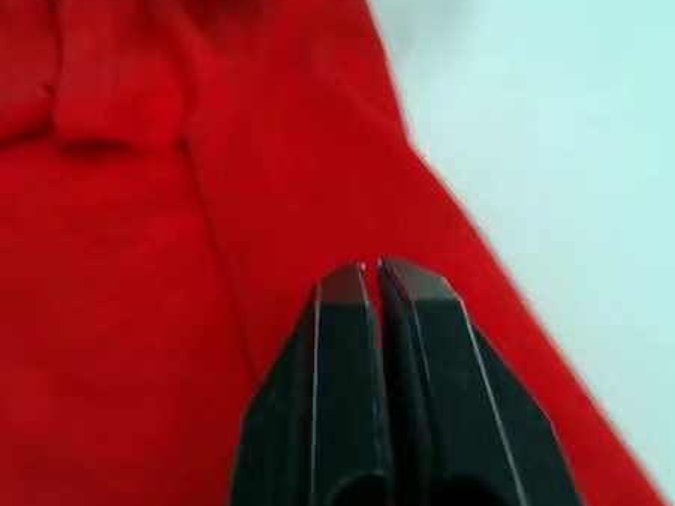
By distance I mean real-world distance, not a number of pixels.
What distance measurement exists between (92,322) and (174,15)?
0.104 metres

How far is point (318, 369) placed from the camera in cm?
6.6

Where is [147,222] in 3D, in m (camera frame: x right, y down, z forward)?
(-0.049, -0.008, 0.152)

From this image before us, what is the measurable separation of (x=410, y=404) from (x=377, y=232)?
2.71 inches

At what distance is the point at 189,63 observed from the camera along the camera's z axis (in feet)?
0.575

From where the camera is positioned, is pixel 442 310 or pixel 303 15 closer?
pixel 442 310

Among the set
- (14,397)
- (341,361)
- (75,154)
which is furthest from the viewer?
(75,154)

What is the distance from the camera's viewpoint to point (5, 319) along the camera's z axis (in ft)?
0.459

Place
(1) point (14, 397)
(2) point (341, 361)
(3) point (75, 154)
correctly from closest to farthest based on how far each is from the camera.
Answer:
(2) point (341, 361), (1) point (14, 397), (3) point (75, 154)

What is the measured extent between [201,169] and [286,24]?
0.188ft

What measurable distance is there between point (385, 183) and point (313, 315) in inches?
2.81

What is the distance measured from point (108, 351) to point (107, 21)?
11.4 cm

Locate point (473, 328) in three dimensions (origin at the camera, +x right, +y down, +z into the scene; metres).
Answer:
(0.017, 0.009, 0.072)

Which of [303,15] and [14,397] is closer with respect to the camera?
[14,397]

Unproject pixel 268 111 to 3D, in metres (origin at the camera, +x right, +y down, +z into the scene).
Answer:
(-0.019, -0.040, 0.164)

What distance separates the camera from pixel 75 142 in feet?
0.567

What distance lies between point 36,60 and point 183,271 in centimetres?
10.0

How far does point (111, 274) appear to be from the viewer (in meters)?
0.144

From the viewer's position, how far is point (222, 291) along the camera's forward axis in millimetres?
133

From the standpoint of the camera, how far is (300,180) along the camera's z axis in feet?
0.479

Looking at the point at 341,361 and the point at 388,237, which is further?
the point at 388,237

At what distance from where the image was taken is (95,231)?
15.4 centimetres

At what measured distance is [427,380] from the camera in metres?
0.065
